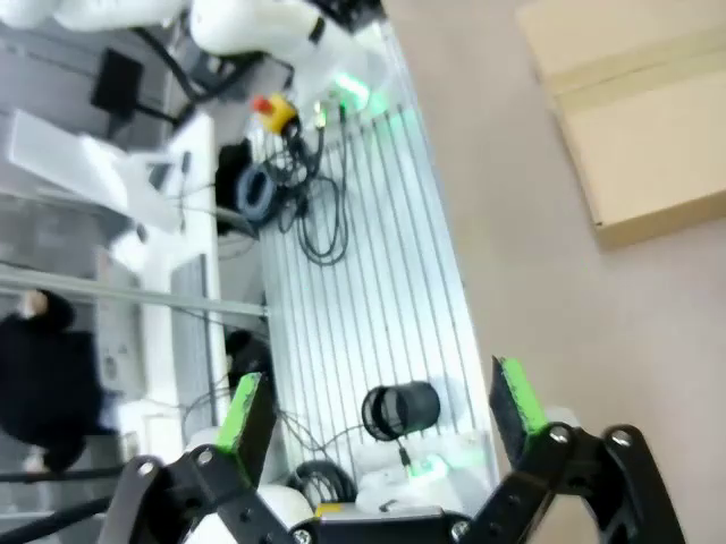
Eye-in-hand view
Point (x=709, y=170) and point (x=398, y=314): which is further from the camera?
point (x=398, y=314)
Point (x=494, y=161) is how far from the camera?
18.1 inches
Depth to point (x=346, y=439), please.
28.0 inches
Which is the closer of the two, point (x=284, y=290) or point (x=694, y=461)?
point (x=694, y=461)
How far from the camera would you say point (x=237, y=444) is?
4.3 inches
How distant is point (x=709, y=170) from point (x=494, y=161)?
10.2 inches
